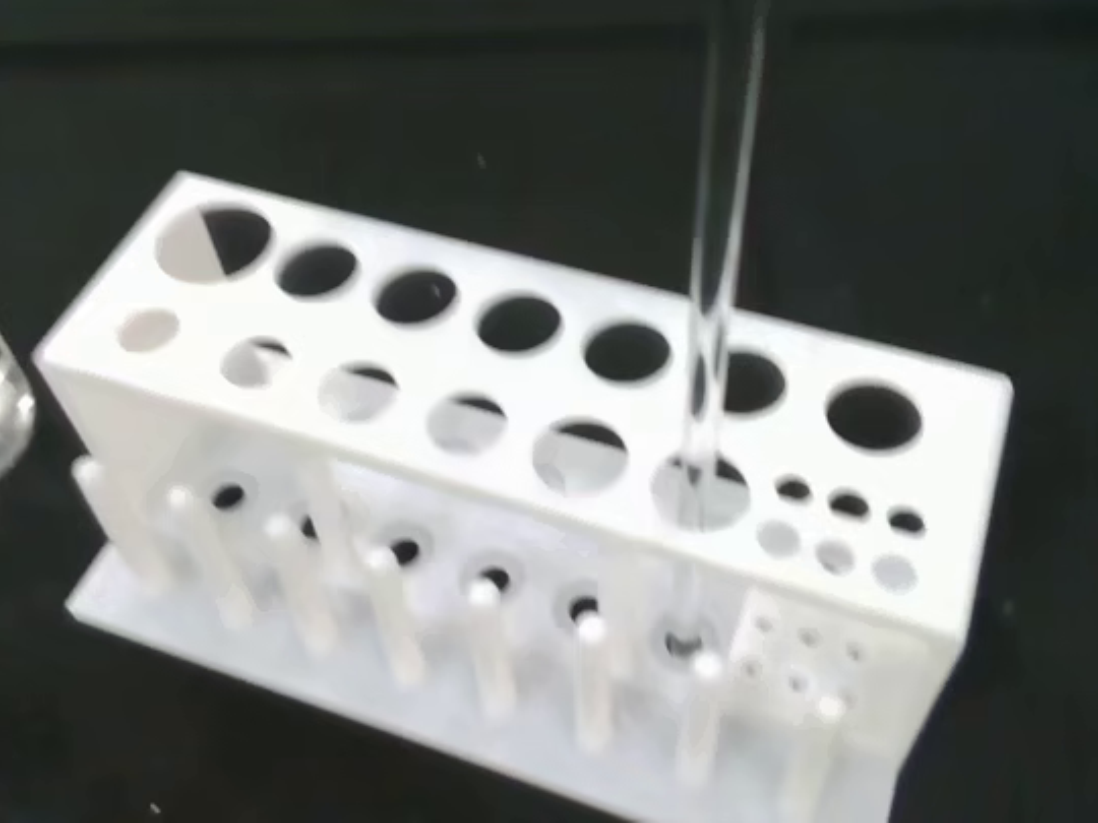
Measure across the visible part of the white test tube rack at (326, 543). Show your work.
Physical size: about 22.5 cm
Edges: (66, 412), (965, 633)
Apparent size = sqrt((965 - 66)^2 + (633 - 412)^2) = 926 px
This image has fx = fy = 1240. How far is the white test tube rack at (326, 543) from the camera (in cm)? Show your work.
Distance from the camera = focal length * physical size / apparent size = 1240 * 22.5 / 926 = 30.1 cm
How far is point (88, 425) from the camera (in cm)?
32.8
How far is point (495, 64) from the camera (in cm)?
50.7
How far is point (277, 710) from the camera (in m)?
0.340
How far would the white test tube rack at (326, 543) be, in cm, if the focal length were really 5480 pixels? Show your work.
Distance from the camera = focal length * physical size / apparent size = 5480 * 22.5 / 926 = 133.2 cm
